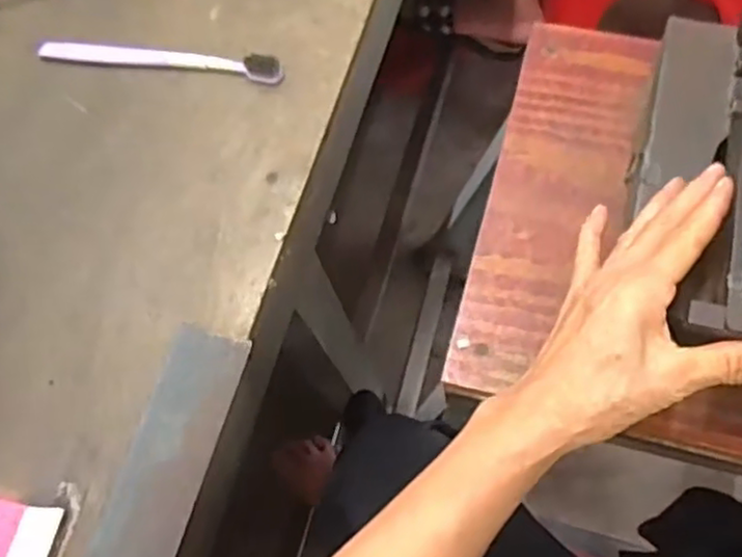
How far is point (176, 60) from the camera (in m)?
0.501
